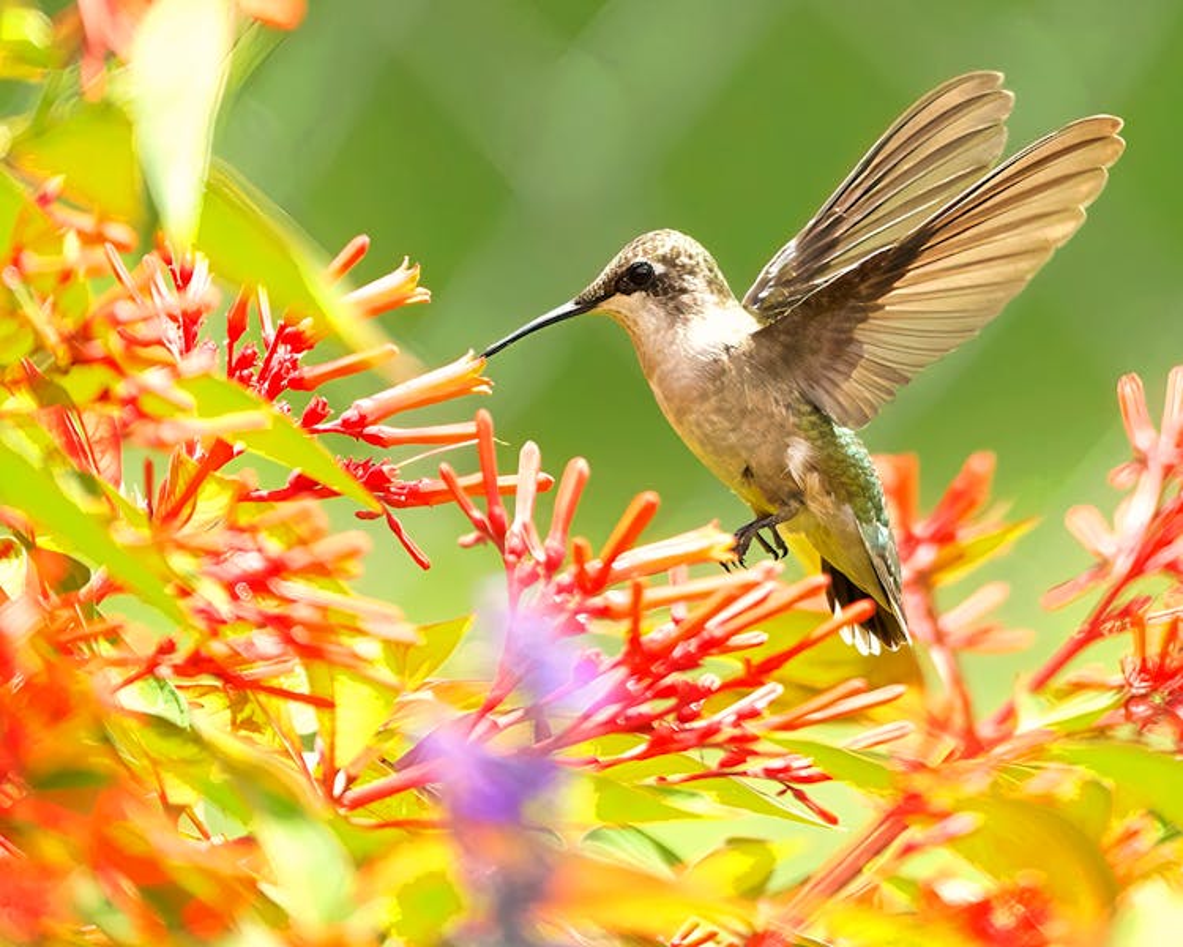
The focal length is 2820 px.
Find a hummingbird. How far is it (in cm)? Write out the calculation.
Location: (847, 322)
Edge pixels: (715, 474), (1084, 119)
Span in pixels = sqrt((1084 - 715)**2 + (474 - 119)**2) = 512 px
Real span ~ 4.9 cm
Depth = focal length * real span / span in pixels = 2820 * 4.9 / 512 = 27.0 cm
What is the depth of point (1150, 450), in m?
0.208
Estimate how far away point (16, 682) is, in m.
0.168
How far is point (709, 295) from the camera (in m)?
0.274
